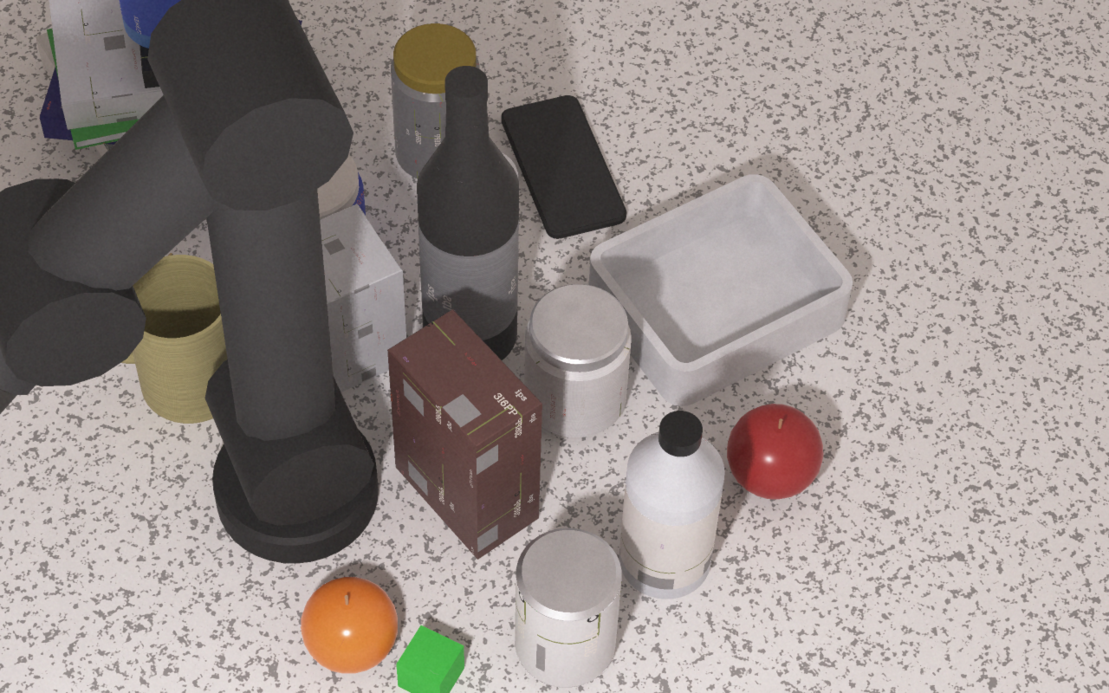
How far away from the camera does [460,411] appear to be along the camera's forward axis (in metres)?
1.574

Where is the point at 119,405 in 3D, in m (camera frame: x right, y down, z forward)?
(-0.342, 0.047, 1.762)

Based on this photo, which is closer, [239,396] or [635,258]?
[239,396]

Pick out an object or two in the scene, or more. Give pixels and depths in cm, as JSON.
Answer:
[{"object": "can", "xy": [567, 606], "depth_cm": 154.3}, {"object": "cube", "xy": [430, 663], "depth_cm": 159.8}]

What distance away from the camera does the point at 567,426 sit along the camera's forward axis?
1.735 metres

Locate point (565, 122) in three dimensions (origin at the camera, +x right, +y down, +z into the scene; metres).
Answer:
(0.009, -0.193, 1.930)

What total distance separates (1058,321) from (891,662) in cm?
35.2

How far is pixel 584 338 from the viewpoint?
1.681 meters

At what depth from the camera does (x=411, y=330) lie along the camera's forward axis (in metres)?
1.810

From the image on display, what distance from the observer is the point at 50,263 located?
143.1 cm

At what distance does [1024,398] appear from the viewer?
178.4cm

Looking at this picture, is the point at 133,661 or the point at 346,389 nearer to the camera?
the point at 133,661

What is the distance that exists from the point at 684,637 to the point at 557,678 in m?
0.105

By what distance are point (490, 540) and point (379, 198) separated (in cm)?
35.5

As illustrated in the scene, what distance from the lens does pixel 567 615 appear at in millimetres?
1540

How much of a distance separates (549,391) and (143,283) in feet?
1.054

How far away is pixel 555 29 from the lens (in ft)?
6.573

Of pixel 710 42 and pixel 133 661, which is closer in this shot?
pixel 133 661
